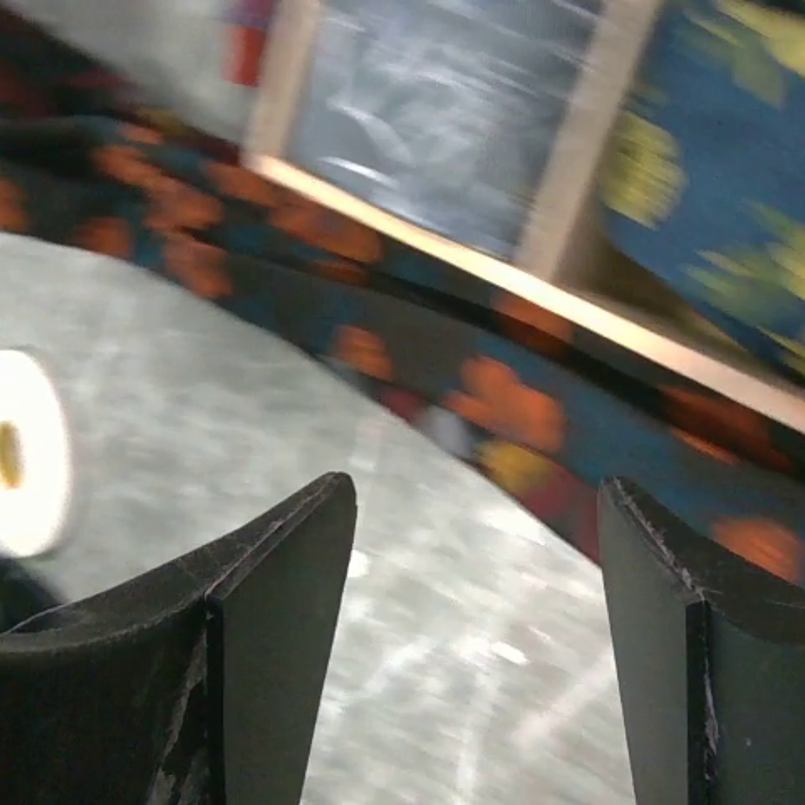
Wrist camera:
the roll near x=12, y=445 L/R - Left
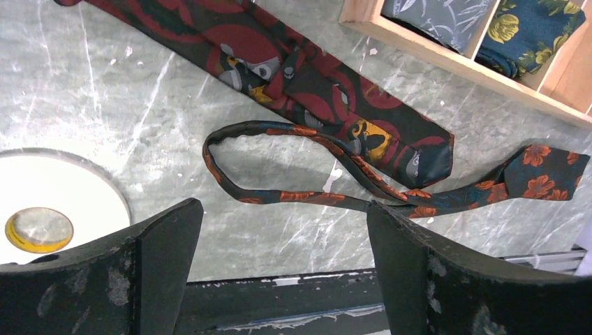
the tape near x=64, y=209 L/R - Left
